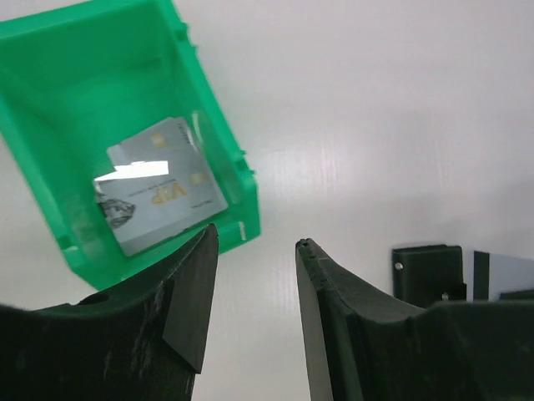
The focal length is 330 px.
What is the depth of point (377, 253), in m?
0.328
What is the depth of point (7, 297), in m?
0.241
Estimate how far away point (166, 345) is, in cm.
8.1
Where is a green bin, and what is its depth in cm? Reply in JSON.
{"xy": [97, 70], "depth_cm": 24.7}
